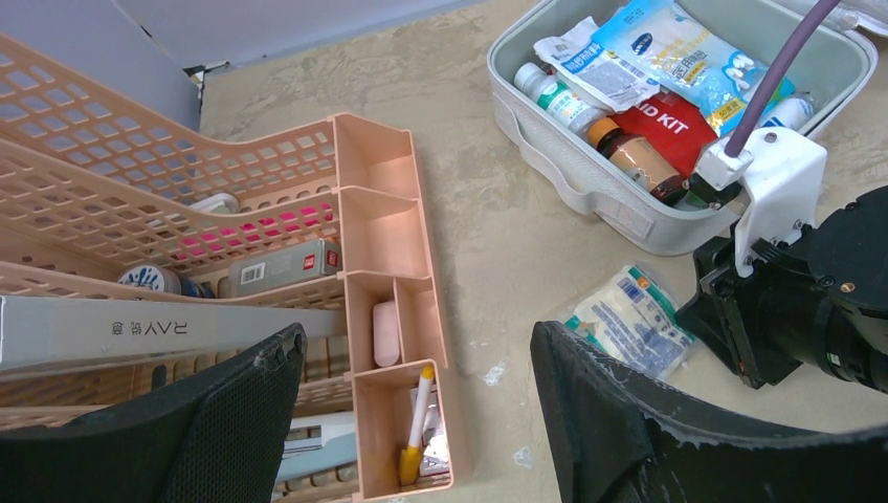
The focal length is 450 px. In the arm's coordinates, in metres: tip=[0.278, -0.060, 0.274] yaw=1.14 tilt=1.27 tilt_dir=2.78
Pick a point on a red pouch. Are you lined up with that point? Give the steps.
Red pouch: pixel (664, 119)
Where the gripper would land if lowered vertically: (503, 411)
Offset right in the image ≈ 0.168 m
Offset up in the image ≈ 0.255 m
Image right, in the arm's axes = (cos(yaw), sin(yaw)) = (cos(1.14), sin(1.14)) = (0.418, 0.909)
Image up, in the arm's axes = (-sin(yaw), cos(yaw)) = (-0.909, 0.418)
Move = offset right × image right + offset up × image up = 0.168 × (0.418, 0.909) + 0.255 × (-0.909, 0.418) = (-0.162, 0.259) m
New position = tip + move = (0.278, -0.060) + (-0.162, 0.259) = (0.116, 0.199) m
Length of the move = √((-0.162)² + 0.259²) = 0.305 m
Lined up (within 0.02 m)? 0.305 ≥ 0.02, so no
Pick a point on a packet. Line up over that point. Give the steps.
Packet: pixel (651, 31)
Where the gripper would land if lowered vertically: (503, 411)
Offset right in the image ≈ 0.167 m
Offset up in the image ≈ 0.341 m
Image right, in the arm's axes = (cos(yaw), sin(yaw)) = (cos(1.14), sin(1.14)) = (0.418, 0.909)
Image up, in the arm's axes = (-sin(yaw), cos(yaw)) = (-0.909, 0.418)
Move = offset right × image right + offset up × image up = 0.167 × (0.418, 0.909) + 0.341 × (-0.909, 0.418) = (-0.240, 0.294) m
New position = tip + move = (0.278, -0.060) + (-0.240, 0.294) = (0.038, 0.234) m
Length of the move = √((-0.240)² + 0.294²) = 0.380 m
Lined up before moving (within 0.02 m)? 0.380 ≥ 0.02, so no
